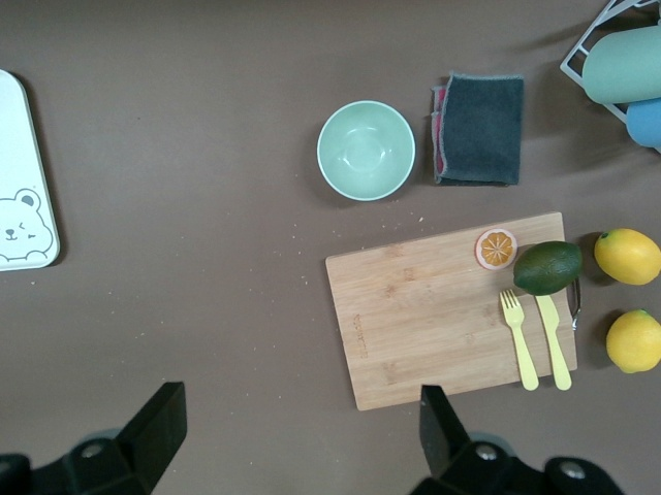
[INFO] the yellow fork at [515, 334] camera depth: 22.2 in
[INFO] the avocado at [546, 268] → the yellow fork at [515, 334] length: 4.7 in
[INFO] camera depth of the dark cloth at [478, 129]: 20.3 in
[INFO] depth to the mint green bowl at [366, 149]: 20.7 in
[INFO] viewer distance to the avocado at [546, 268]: 19.4 in
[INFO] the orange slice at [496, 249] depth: 21.3 in
